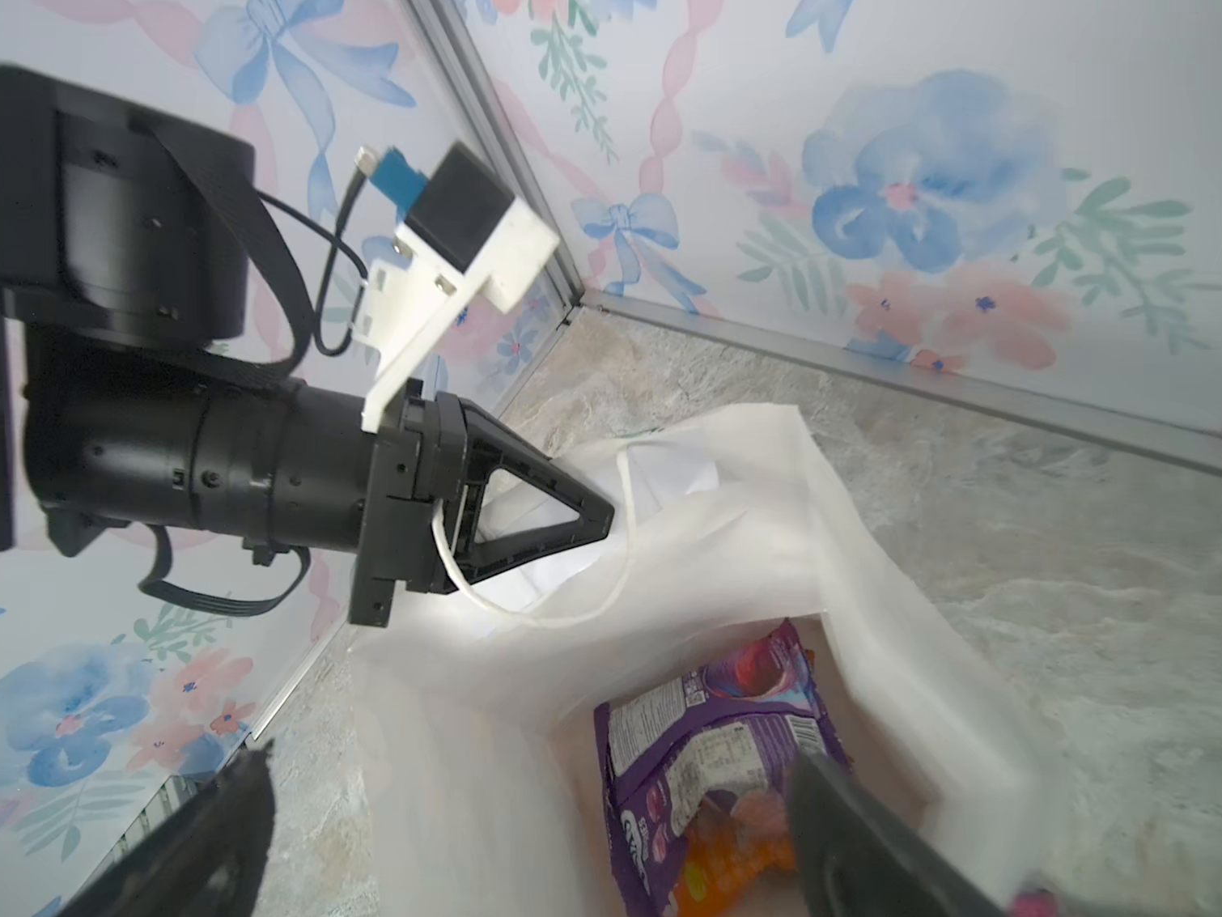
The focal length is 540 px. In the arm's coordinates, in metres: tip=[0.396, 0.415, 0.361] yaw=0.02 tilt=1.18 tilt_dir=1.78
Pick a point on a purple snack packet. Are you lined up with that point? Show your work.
Purple snack packet: at (706, 736)
Where the gripper would land if lowered straight down: (746, 879)
Gap right in the image ≈ -0.003 m
Gap up in the image ≈ 0.062 m
Image right, in the arm's axes = (cos(yaw), sin(yaw)) = (cos(0.02), sin(0.02)) = (1.000, 0.020)
Image up, in the arm's axes = (-sin(yaw), cos(yaw)) = (-0.020, 1.000)
Move = gap right × image right + gap up × image up = -0.003 × (1.000, 0.020) + 0.062 × (-0.020, 1.000) = (-0.004, 0.062) m
New position = tip + move = (0.396, 0.415) + (-0.004, 0.062) = (0.392, 0.477) m
Length of the move = √((-0.004)² + 0.062²) = 0.062 m
Lined up (within 0.02 m)? 0.062 ≥ 0.02, so no
